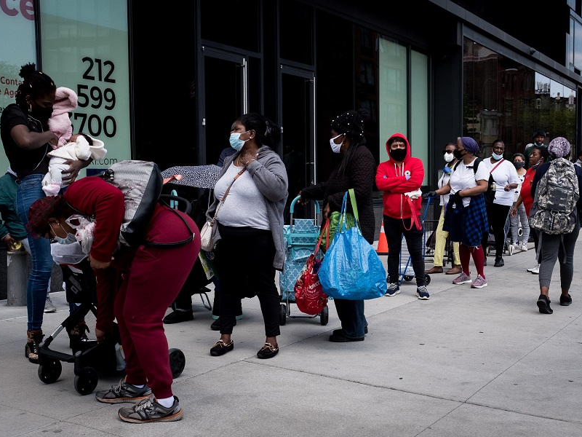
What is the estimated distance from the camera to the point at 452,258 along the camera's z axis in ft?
34.8

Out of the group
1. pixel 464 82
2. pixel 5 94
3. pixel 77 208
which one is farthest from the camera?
pixel 464 82

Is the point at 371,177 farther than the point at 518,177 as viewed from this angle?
No

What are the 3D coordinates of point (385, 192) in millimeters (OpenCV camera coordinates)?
(1143, -311, 8371)

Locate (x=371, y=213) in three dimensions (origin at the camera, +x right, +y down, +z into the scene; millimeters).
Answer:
(728, -43, 6296)

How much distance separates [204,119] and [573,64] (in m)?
26.2

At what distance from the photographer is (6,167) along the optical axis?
7.92m

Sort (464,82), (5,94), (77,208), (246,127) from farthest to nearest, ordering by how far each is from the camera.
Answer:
(464,82)
(5,94)
(246,127)
(77,208)

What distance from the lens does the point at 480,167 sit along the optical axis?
904 cm

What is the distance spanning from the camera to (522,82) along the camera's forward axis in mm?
23920

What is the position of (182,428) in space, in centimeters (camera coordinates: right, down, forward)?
(-62, 119, 393)

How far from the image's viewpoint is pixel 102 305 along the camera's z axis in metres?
4.49

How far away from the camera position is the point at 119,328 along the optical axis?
4205 millimetres

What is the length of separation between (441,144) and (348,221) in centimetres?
1302

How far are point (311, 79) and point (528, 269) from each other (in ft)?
17.6

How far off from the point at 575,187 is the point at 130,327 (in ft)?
17.5

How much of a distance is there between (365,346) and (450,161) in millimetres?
6011

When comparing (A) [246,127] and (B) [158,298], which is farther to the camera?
(A) [246,127]

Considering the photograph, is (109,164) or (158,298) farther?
(109,164)

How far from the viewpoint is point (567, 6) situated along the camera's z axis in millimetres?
30491

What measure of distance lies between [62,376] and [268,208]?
6.38 feet

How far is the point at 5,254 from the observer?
25.6 ft

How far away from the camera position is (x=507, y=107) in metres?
23.1
